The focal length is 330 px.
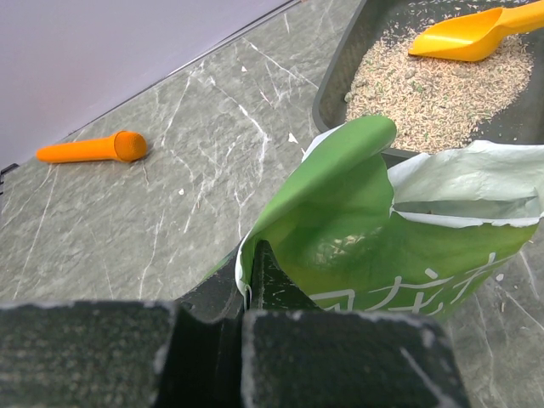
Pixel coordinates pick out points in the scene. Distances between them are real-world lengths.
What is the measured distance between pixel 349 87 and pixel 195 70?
1.011 feet

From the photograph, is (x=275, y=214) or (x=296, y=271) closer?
(x=275, y=214)

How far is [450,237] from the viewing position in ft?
0.499

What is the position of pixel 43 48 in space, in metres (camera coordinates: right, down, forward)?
(-0.378, -0.262, 0.548)

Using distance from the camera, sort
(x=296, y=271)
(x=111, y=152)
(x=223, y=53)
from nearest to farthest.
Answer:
(x=296, y=271)
(x=111, y=152)
(x=223, y=53)

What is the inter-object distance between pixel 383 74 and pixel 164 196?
363 mm

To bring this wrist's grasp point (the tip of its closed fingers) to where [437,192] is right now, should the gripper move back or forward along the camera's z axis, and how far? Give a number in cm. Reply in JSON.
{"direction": "forward", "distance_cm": 3.5}

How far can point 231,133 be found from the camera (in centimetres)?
51.4

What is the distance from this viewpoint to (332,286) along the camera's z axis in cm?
15.1

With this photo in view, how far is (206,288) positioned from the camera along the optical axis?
3.52 inches

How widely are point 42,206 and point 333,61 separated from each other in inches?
20.86

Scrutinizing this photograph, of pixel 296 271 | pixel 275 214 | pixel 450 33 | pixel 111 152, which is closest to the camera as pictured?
pixel 275 214

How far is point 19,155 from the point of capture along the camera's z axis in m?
0.664

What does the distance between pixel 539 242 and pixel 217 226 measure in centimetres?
35.2

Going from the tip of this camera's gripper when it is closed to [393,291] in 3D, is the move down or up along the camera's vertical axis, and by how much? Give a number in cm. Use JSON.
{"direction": "down", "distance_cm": 2.4}

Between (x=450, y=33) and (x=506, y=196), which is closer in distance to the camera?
(x=506, y=196)

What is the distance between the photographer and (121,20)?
0.564m

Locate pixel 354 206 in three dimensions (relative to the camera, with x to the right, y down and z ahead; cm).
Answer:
(3.5, 0.0, 13.9)

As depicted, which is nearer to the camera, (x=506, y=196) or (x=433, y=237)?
(x=433, y=237)

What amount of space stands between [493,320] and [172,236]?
374mm

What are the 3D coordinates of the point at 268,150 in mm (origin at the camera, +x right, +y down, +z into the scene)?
(-4, -80, 476)

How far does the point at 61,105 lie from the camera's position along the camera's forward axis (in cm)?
62.8

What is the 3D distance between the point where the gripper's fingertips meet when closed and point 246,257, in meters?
0.033

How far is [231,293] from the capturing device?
0.282 feet

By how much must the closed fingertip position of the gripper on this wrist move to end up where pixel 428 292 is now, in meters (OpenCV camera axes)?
(0.085, 0.026, 0.016)

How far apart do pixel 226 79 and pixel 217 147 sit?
0.152 meters

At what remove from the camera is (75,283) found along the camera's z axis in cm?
46.3
